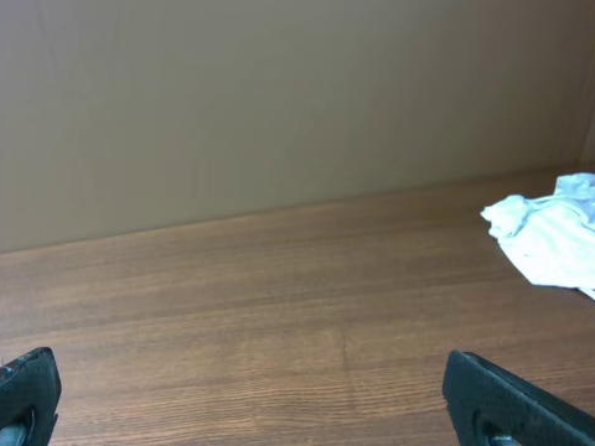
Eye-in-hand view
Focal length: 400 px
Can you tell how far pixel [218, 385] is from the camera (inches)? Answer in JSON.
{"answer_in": 12.9}
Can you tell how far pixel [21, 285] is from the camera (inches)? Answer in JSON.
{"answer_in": 20.2}
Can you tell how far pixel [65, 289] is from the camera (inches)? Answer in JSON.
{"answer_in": 19.3}
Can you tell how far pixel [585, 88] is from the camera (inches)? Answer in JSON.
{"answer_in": 23.7}
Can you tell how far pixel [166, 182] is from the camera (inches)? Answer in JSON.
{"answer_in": 23.2}
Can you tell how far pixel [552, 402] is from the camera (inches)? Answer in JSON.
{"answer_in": 2.8}
